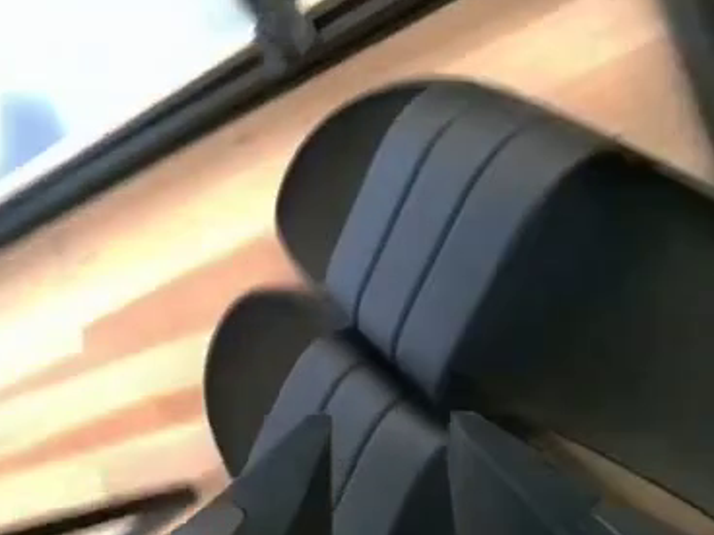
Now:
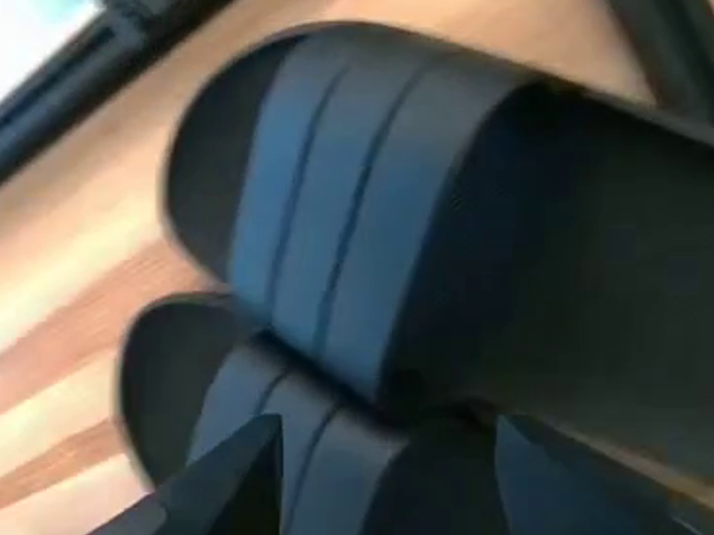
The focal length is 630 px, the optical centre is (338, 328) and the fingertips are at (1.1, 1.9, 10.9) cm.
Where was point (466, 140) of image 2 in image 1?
[544, 191]
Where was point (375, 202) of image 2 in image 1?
[460, 230]
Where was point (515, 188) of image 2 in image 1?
[581, 237]
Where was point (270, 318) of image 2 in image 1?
[355, 317]
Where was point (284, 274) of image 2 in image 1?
[372, 282]
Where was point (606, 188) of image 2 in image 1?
[662, 249]
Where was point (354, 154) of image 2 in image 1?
[449, 192]
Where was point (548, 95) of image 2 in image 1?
[623, 164]
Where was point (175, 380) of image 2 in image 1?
[260, 360]
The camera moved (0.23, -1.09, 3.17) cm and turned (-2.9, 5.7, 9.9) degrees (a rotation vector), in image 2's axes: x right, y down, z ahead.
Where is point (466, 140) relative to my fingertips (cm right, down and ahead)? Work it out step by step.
Same point in image 1: (544, 191)
Lens distortion: small, but there's too little parallax to triangulate reliably
Depth by eye: about 14.2 cm
Right of the camera = (x - centre x) * depth / focal length = (466 - 338) * 14.2 / 630 = 2.9 cm
Down from the camera = (y - centre y) * depth / focal length = (140 - 328) * 14.2 / 630 = -4.2 cm
From the fingertips = (right, down, depth) - fingertips = (2.9, -4.2, 14.2) - (1.1, 1.9, 10.9) = (1.8, -6.1, 3.3) cm
Is that point where the fingertips would close? no
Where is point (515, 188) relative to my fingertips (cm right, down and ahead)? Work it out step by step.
Same point in image 1: (581, 237)
Lens distortion: small
With the camera's turn undone = (581, 237) rotated by (2.9, -5.7, -9.9) degrees = (492, 173)
Disparity in x = 492 - 515 = -23 px
Pixels from centre = 492 - 338 = 154 px
Depth = (focal length * move right - pixels from centre * move ahead) / disparity = (630 * 0.23 - 154 * 3.17) / (-23) = (144.9 - 488.18) / (-23) = -343.28 / (-23) = 14.9 cm
Right of the camera = (x - centre x) * depth / focal length = (515 - 338) * 14.9 / 630 = 4.2 cm
Down from the camera = (y - centre y) * depth / focal length = (188 - 328) * 14.9 / 630 = -3.3 cm
From the fingertips = (right, down, depth) - fingertips = (4.2, -3.3, 14.9) - (1.1, 1.9, 10.9) = (3.1, -5.2, 4.0) cm
Is that point where the fingertips would close? no
